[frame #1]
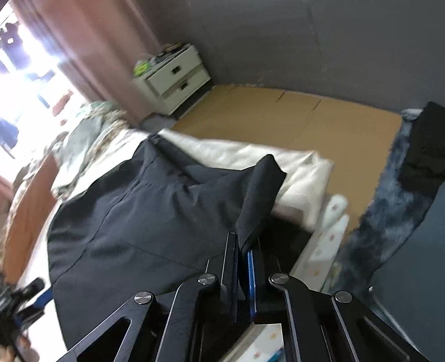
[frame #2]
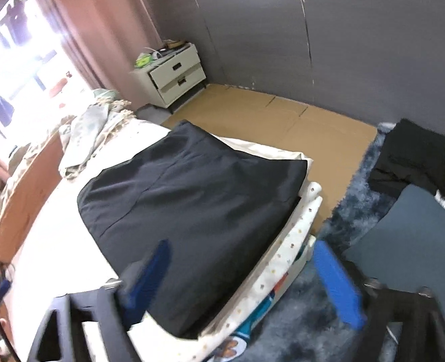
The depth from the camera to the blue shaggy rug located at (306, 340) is 451 mm.
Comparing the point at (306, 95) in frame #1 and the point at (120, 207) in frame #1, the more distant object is the point at (306, 95) in frame #1.
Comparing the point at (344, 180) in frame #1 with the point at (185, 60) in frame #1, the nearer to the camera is the point at (344, 180) in frame #1.
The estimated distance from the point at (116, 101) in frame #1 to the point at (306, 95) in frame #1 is 1369 mm.
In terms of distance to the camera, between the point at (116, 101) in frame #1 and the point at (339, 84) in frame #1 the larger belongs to the point at (116, 101) in frame #1.
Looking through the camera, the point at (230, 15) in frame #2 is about 903 mm away.
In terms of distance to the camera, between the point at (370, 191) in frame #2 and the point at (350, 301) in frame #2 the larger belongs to the point at (370, 191) in frame #2.
